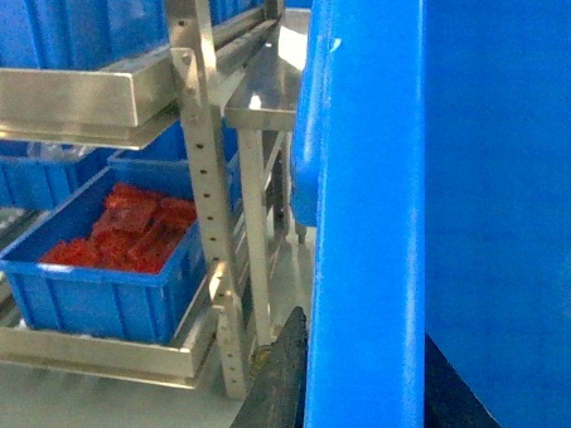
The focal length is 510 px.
### How distant is the steel shelf at column 23, row 96 from the big blue box at column 33, row 0?
5.0 inches

### What's nearer the camera in this picture, the big blue box at column 33, row 0 or the point at column 91, row 365?
the big blue box at column 33, row 0

### How much distance separates the camera from the steel shelf at column 23, row 96?
27.5 inches

### What is the depth value of the point at column 201, row 278?
44.8 inches

### How far off is the point at column 236, row 66 from whoever took this picture?
39.6 inches

### The point at column 91, row 98 is how far from the camera?
27.1 inches

### What's the distance to the point at column 339, row 142 from the camera position?
2.9 inches

### What distance is the point at column 362, row 311 from the camera at?
2.6 inches

